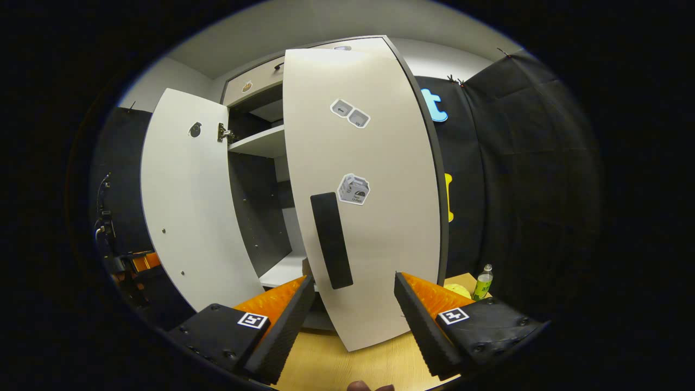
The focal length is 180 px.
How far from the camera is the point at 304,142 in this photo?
0.955 ft

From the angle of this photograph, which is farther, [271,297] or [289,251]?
[289,251]

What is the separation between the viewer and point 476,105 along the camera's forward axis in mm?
746

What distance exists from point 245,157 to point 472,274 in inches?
59.90

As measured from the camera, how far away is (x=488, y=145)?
75.8cm

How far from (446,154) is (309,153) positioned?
896 mm

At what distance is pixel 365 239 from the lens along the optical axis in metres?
0.310

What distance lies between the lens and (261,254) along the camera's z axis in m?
0.482

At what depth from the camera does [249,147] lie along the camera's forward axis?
0.429m

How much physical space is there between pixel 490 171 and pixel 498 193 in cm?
15.8

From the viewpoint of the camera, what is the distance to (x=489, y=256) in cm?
79.9

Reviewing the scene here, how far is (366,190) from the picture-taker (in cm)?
30.0

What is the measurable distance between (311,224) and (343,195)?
0.082 metres

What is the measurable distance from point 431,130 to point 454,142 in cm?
78.5

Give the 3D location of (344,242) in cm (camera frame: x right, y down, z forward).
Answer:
(-0.8, 8.9, 31.0)

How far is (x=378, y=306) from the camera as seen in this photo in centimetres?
32.9

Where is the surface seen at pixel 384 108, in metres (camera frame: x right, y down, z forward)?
(0.069, -0.199, 0.285)

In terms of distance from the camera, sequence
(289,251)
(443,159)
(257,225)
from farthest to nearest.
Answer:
(443,159), (289,251), (257,225)

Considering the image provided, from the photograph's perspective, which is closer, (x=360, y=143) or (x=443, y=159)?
(x=360, y=143)

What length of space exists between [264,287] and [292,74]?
25.84 inches

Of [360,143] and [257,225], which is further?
[257,225]

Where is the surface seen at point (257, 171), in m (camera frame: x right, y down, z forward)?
(-0.315, -0.110, 0.535)

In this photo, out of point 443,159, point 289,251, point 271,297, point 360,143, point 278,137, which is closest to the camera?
point 271,297
